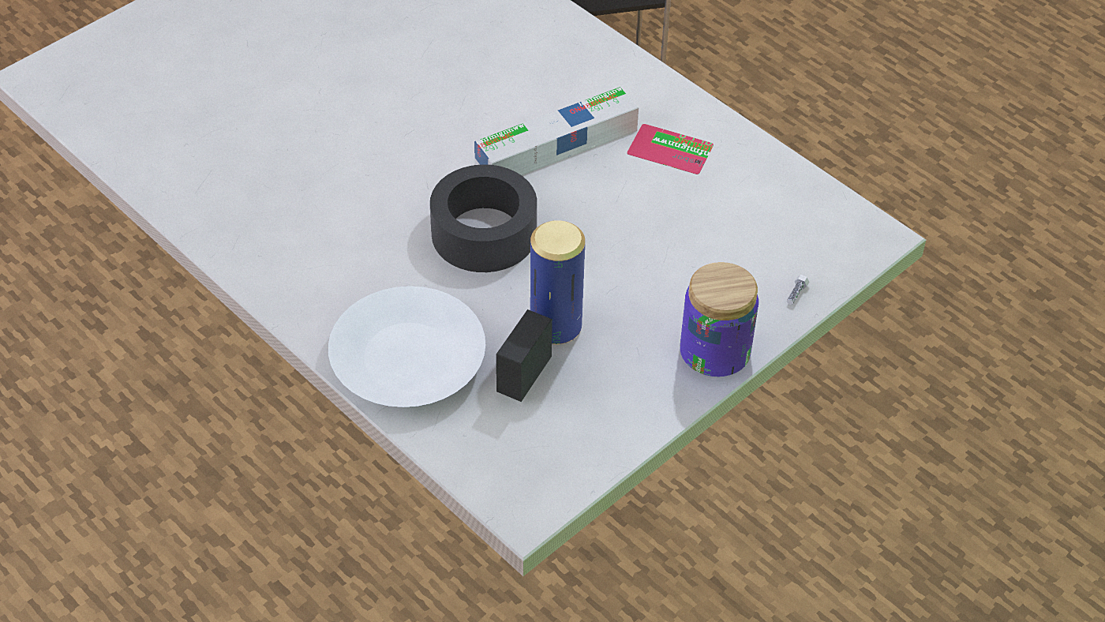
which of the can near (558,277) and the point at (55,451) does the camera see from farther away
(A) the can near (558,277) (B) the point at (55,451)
B
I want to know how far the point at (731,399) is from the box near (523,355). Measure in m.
0.2 m
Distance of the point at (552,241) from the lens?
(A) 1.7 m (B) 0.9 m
A
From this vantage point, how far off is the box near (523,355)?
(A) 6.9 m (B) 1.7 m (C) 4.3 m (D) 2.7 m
B
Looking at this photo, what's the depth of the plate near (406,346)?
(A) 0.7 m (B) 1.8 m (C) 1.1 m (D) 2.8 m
B
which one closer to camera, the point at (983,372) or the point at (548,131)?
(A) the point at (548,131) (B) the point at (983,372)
A
